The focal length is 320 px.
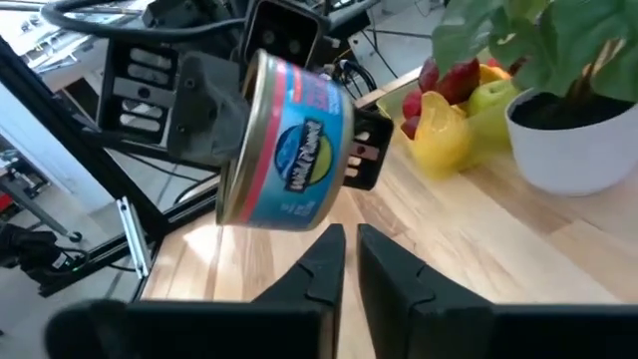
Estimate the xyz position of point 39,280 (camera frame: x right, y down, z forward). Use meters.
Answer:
(-0.547, 0.196, 0.628)

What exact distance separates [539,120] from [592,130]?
0.148ft

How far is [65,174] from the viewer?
3523 millimetres

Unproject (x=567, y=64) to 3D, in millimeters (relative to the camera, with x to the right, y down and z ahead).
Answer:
(151, -70, 195)

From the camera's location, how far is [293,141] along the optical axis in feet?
0.422

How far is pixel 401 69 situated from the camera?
3337 mm

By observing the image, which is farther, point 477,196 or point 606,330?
point 477,196

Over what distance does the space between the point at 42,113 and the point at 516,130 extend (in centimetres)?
65.0

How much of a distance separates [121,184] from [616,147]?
2.226 feet

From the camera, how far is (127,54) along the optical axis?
0.181m

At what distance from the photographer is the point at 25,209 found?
3.488 meters

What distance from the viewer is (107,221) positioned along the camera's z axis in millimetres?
3244

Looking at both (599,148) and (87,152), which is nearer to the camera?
(599,148)

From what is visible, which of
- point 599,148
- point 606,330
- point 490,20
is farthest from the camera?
point 599,148

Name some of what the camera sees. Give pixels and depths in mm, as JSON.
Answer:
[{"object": "can", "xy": [290, 150], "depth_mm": 129}]

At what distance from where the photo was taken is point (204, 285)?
45.3 centimetres

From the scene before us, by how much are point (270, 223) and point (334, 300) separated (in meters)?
0.087

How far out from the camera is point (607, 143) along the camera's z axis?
0.842ft
